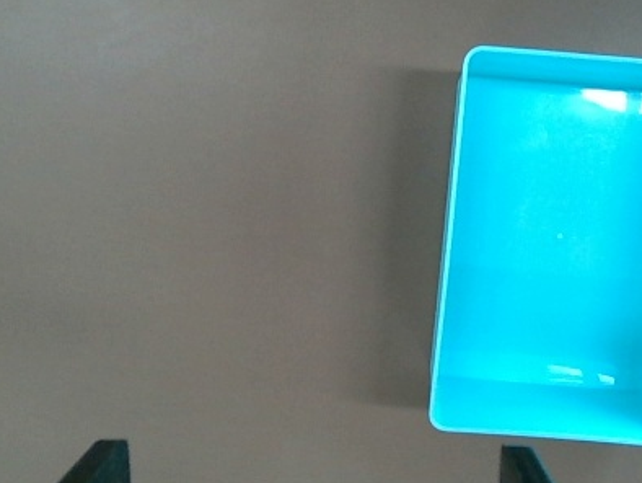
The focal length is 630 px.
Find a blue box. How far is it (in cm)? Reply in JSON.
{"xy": [603, 168], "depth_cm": 60.4}
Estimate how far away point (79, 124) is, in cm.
60.9
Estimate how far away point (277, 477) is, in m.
0.657
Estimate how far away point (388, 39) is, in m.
0.592
